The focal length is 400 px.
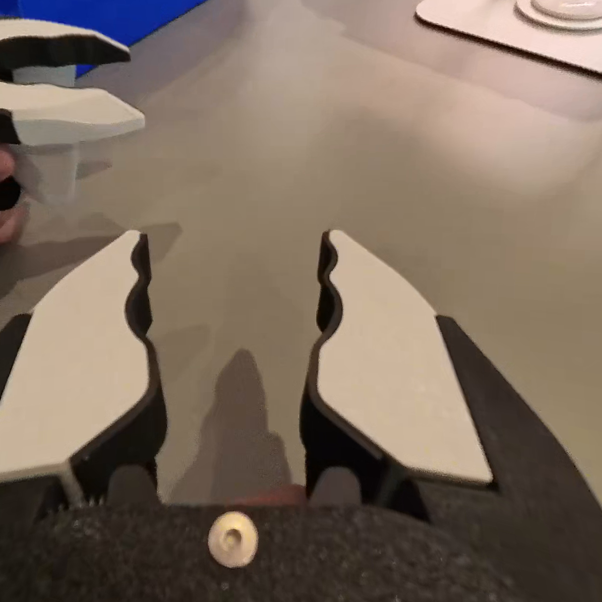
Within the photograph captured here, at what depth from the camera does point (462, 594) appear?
5.2 cm

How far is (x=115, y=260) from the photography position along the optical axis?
0.100 m

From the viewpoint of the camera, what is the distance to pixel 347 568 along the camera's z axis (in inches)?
2.04

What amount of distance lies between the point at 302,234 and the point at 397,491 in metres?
0.195

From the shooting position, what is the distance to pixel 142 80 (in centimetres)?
33.0

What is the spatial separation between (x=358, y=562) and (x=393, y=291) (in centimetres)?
6.3

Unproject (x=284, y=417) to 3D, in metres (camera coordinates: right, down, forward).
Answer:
(-0.011, 0.053, 0.195)

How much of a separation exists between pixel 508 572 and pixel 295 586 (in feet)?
0.092

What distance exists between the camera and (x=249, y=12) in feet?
1.292

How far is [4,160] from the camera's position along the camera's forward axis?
0.155 m

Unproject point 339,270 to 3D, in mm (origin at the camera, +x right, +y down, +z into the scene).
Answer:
(9, -9, 108)

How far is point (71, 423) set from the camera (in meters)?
0.063

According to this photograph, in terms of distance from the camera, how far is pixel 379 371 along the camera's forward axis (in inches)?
3.23

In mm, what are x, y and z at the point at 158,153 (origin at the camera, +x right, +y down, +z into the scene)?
(-112, -115, 282)

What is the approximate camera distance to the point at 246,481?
0.593ft
